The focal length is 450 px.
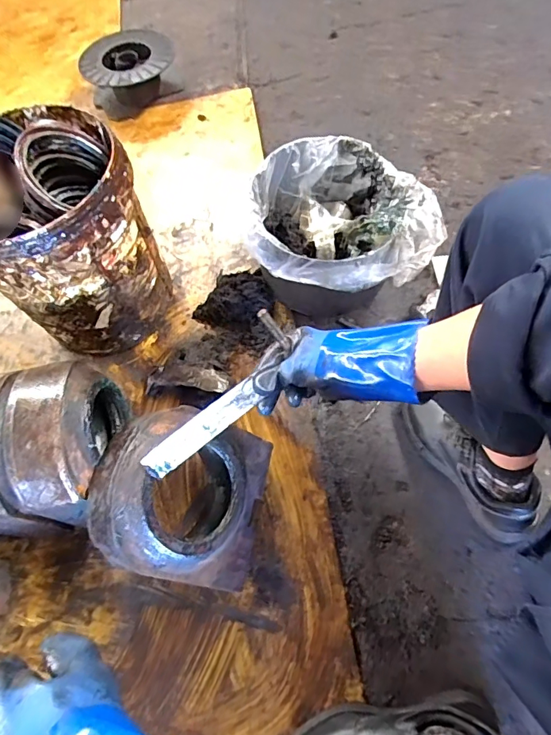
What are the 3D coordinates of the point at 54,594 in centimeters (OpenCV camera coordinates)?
(-34.3, 35.3, 69.9)

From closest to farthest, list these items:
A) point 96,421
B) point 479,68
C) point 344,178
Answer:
1. point 96,421
2. point 344,178
3. point 479,68

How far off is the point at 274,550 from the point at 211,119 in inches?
41.06

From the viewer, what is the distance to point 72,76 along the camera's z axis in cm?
125.5

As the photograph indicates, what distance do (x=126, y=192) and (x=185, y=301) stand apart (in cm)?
28.9

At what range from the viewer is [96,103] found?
1.21m

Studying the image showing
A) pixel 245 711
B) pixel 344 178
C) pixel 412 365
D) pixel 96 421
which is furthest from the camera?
pixel 344 178

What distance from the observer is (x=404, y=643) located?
25.03 inches

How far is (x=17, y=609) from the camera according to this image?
0.69 m

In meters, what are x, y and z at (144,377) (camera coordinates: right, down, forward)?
(-0.252, 0.019, 0.862)

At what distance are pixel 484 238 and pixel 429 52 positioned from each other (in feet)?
3.83

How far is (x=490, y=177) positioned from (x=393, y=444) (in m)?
0.69

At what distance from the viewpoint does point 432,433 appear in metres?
0.72

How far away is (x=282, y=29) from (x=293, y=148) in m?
0.77

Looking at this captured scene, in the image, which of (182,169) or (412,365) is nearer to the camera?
(412,365)

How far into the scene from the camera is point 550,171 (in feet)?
3.41

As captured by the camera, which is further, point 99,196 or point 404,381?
point 99,196

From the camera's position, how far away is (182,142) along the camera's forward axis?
1.12m

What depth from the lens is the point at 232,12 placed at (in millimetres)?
1383

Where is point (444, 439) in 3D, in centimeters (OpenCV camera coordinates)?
(26.3, 11.2, 70.0)

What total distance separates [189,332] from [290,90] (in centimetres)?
77.2

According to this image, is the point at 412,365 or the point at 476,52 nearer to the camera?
the point at 412,365

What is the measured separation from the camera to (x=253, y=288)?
2.888ft
